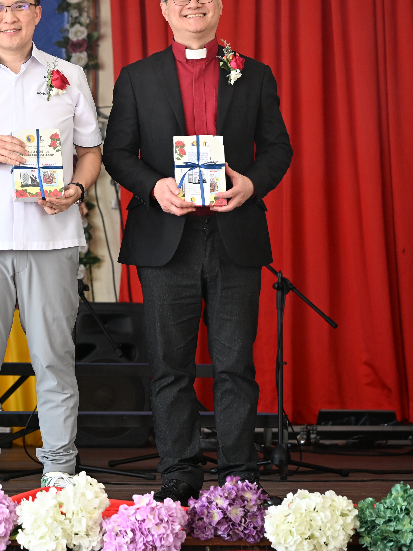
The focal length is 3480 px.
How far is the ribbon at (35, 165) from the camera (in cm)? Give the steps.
Edge pixels: (36, 129), (36, 201)
Real span ~ 21.4 cm
Apparent span = 201 - 129 = 72 px
Distance = focal length * real span / apparent span = 3480 * 21.4 / 72 = 1034.3 cm
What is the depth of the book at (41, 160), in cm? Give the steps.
Edge pixels: (35, 129), (35, 201)
Real span ~ 21.5 cm
Apparent span = 201 - 129 = 72 px
Distance = focal length * real span / apparent span = 3480 * 21.5 / 72 = 1039.2 cm
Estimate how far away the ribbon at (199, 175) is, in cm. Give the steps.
Edge pixels: (198, 134), (198, 207)
Real span ~ 21.4 cm
Apparent span = 207 - 134 = 73 px
Distance = focal length * real span / apparent span = 3480 * 21.4 / 73 = 1020.2 cm
